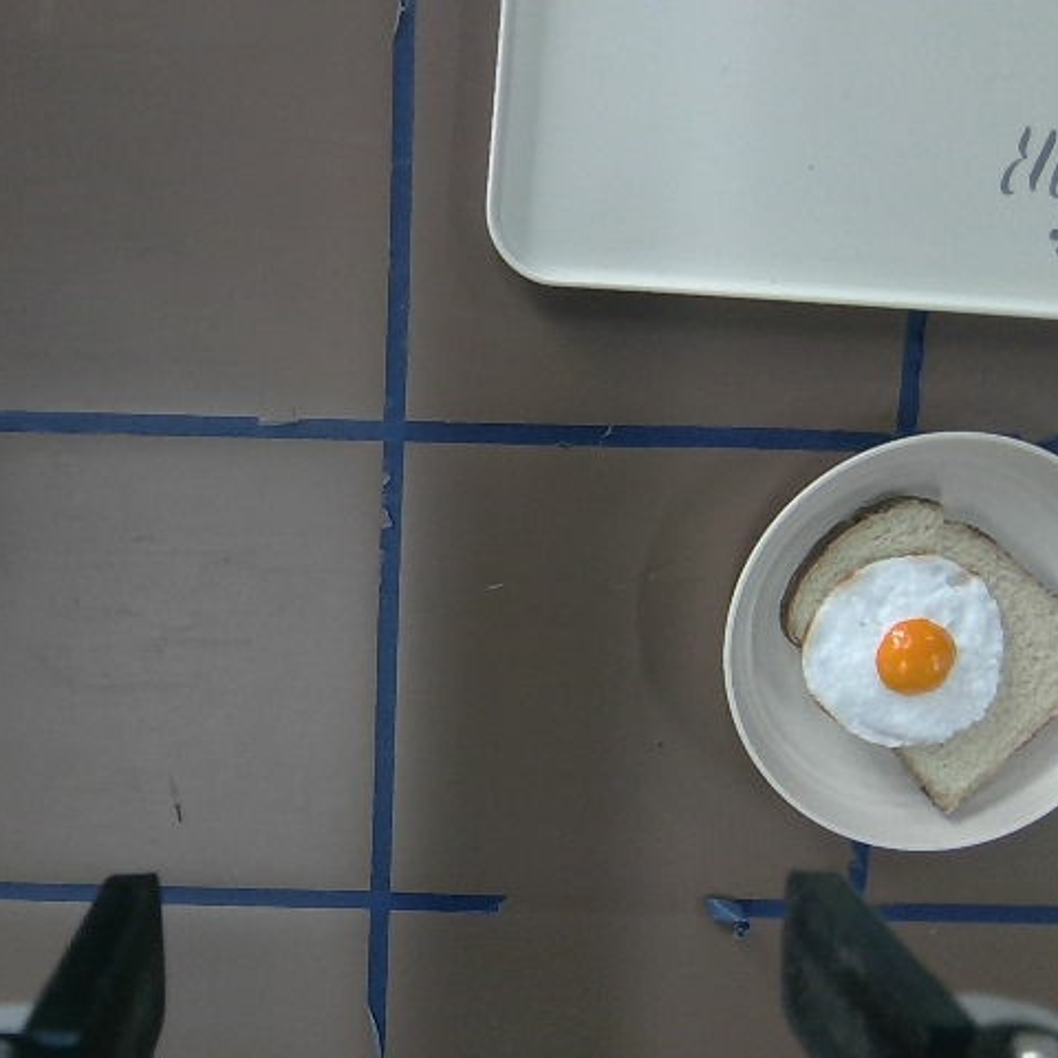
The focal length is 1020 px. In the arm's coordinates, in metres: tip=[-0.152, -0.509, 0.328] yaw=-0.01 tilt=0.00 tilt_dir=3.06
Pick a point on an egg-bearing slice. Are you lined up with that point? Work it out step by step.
Egg-bearing slice: pixel (904, 640)
Spot straight below the gripper: (417, 574)
Gap right in the image ≈ 0.219 m
Gap up in the image ≈ -0.031 m
Image right, in the arm's axes = (cos(yaw), sin(yaw)) = (cos(-0.01), sin(-0.01)) = (1.000, -0.010)
Image up, in the arm's axes = (-sin(yaw), cos(yaw)) = (0.010, 1.000)
Move = gap right × image right + gap up × image up = 0.219 × (1.000, -0.010) + (-0.031) × (0.010, 1.000) = (0.219, -0.033) m
Goal = tip + move = (-0.152, -0.509) + (0.219, -0.033) = (0.067, -0.542) m
Length of the move = √(0.219² + (-0.033)²) = 0.221 m
Lined up (within 0.02 m)? 0.221 ≥ 0.02, so no
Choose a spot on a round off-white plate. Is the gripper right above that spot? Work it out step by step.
Round off-white plate: pixel (1003, 486)
Spot straight below the gripper: (417, 574)
Gap right in the image ≈ 0.272 m
Gap up in the image ≈ 0.038 m
Image right, in the arm's axes = (cos(yaw), sin(yaw)) = (cos(-0.01), sin(-0.01)) = (1.000, -0.010)
Image up, in the arm's axes = (-sin(yaw), cos(yaw)) = (0.010, 1.000)
Move = gap right × image right + gap up × image up = 0.272 × (1.000, -0.010) + 0.038 × (0.010, 1.000) = (0.272, 0.035) m
Goal = tip + move = (-0.152, -0.509) + (0.272, 0.035) = (0.120, -0.474) m
Length of the move = √(0.272² + 0.035²) = 0.274 m
Lined up (within 0.02 m)? 0.274 ≥ 0.02, so no
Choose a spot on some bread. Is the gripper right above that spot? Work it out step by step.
Bread: pixel (1043, 671)
Spot straight below the gripper: (417, 574)
Gap right in the image ≈ 0.291 m
Gap up in the image ≈ -0.049 m
Image right, in the arm's axes = (cos(yaw), sin(yaw)) = (cos(-0.01), sin(-0.01)) = (1.000, -0.010)
Image up, in the arm's axes = (-sin(yaw), cos(yaw)) = (0.010, 1.000)
Move = gap right × image right + gap up × image up = 0.291 × (1.000, -0.010) + (-0.049) × (0.010, 1.000) = (0.291, -0.052) m
Goal = tip + move = (-0.152, -0.509) + (0.291, -0.052) = (0.139, -0.561) m
Length of the move = √(0.291² + (-0.052)²) = 0.296 m
Lined up (within 0.02 m)? 0.296 ≥ 0.02, so no
